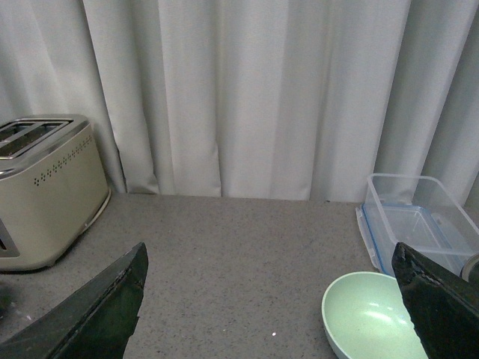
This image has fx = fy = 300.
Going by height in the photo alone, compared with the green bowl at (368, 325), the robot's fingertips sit higher.
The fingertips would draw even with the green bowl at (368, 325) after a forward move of 6 in.
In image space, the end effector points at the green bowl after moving down.
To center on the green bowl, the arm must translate right.
